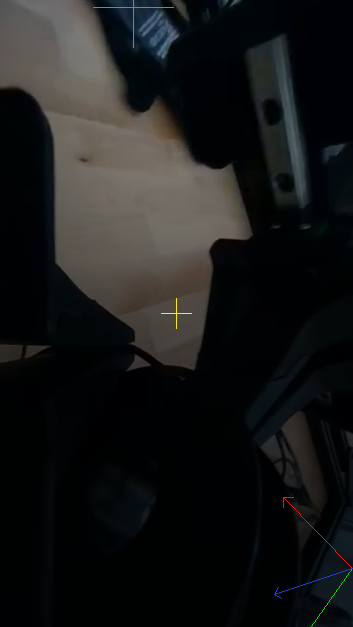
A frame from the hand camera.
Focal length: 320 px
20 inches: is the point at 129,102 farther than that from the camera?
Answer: no
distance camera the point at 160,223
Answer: ~12.6 inches
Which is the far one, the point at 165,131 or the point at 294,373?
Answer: the point at 165,131
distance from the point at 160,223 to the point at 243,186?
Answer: ~7.1 inches
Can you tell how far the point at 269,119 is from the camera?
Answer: ~3.5 inches
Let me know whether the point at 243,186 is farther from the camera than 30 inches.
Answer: no
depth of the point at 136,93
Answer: ~12.4 inches
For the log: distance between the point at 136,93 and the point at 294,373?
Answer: ~13.0 inches
